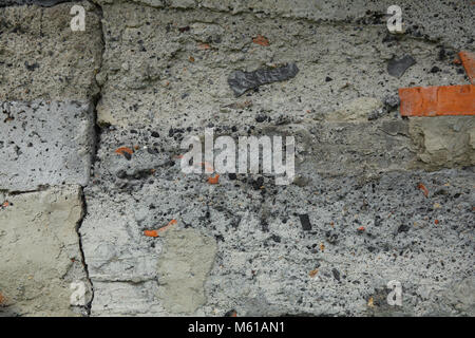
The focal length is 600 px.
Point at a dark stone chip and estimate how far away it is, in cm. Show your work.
Pixel: (260, 77)
Edges: (229, 85), (298, 69)
Size in the image = √((298 - 229)² + (85 - 69)²) = 71 px
Real size ≈ 15.0 cm
Distance from the camera = focal length · real size / size in the image = 600 · 15.0 / 71 = 126.8 cm
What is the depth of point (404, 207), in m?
1.270
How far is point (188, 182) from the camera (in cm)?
128.2
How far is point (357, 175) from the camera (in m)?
1.276
